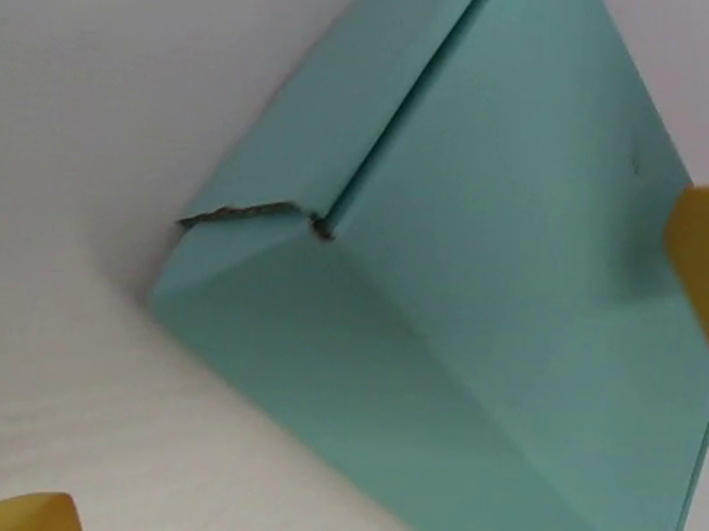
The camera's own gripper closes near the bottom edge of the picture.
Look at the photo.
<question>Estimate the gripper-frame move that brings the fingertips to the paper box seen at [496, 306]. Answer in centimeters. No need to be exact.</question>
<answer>Right: 2 cm, then up: 1 cm, then forward: 5 cm.</answer>
